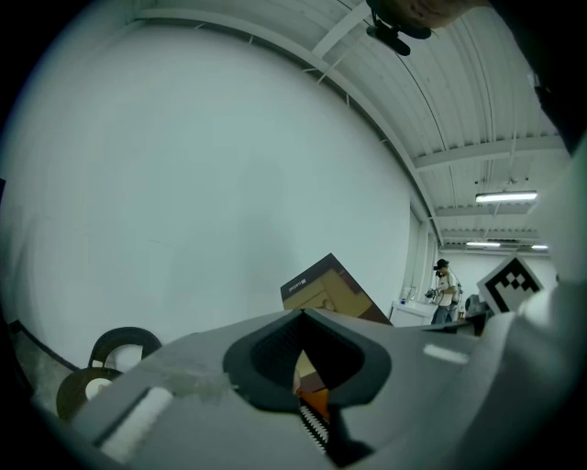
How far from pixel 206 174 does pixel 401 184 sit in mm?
2188

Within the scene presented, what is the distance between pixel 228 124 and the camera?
53.4 cm

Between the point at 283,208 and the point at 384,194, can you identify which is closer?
the point at 283,208

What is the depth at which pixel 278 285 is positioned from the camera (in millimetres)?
675

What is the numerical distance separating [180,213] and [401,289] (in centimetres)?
233.5

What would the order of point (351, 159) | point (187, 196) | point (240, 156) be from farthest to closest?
point (351, 159) > point (240, 156) > point (187, 196)

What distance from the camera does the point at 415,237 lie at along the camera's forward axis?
259.0 centimetres

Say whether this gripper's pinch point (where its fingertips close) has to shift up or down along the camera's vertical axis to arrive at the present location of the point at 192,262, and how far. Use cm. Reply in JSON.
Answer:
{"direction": "down", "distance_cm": 4.0}

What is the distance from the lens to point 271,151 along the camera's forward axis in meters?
0.66

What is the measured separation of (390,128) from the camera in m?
1.14

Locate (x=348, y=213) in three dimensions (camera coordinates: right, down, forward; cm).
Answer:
(34.8, -19.0, 95.2)

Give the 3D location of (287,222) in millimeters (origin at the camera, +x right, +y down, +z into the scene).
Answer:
(-60, -89, 705)

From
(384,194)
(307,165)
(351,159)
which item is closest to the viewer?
(307,165)

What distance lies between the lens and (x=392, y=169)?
146.1 cm

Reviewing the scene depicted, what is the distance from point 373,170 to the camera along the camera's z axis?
1.19 m

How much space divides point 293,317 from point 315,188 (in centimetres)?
80.7

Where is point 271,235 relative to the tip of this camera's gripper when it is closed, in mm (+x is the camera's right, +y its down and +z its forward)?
(-140, -75, 552)

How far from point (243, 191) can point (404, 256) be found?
2029 millimetres

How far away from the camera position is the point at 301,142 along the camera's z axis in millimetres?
753

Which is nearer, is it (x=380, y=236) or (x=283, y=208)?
(x=283, y=208)

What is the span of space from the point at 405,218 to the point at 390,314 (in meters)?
1.30

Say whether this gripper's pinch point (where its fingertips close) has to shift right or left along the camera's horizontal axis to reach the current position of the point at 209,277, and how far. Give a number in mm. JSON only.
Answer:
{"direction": "left", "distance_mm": 383}

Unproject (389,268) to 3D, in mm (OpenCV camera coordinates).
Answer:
(971, 308, 1332)

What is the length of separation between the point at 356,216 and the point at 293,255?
0.60 meters

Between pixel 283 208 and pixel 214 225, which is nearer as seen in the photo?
pixel 214 225

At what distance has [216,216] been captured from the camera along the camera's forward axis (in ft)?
1.75

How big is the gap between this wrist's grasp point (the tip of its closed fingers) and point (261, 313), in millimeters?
630
